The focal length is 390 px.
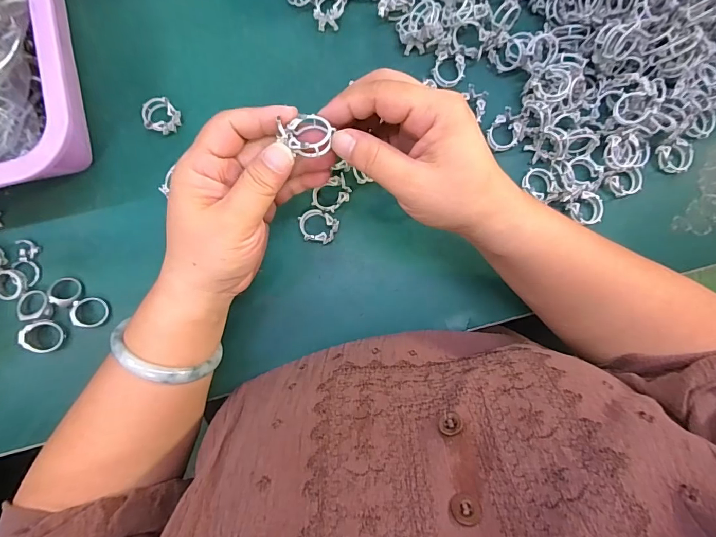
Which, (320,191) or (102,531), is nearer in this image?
(102,531)

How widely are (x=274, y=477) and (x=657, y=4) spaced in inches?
16.43

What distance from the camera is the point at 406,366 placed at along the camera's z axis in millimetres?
254

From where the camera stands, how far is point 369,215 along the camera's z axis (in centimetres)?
32.5

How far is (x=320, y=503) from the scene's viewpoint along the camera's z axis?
0.580ft

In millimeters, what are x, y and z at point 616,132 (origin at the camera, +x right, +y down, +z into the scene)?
(205, -108, 311)

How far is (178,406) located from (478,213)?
9.05 inches

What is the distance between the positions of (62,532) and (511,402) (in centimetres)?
25.0

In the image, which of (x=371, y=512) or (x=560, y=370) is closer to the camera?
(x=371, y=512)

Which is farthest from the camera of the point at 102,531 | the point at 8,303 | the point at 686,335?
the point at 8,303

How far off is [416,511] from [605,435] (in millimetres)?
92

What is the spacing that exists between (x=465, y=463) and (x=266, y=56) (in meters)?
0.34

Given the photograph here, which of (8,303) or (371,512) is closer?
(371,512)

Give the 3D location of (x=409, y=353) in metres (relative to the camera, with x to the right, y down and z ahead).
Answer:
(0.035, 0.059, 0.272)

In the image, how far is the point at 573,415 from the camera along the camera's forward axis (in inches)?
7.58

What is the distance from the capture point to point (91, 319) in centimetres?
30.7

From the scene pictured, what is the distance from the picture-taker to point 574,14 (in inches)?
12.46

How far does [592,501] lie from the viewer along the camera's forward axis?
156 millimetres

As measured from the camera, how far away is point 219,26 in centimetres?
33.6

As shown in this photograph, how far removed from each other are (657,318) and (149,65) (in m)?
0.42

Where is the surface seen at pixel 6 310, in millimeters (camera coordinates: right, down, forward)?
(-272, 33, 304)

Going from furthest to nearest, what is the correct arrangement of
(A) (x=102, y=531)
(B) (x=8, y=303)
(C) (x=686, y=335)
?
(B) (x=8, y=303) → (C) (x=686, y=335) → (A) (x=102, y=531)

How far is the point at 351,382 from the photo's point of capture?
23.8 centimetres
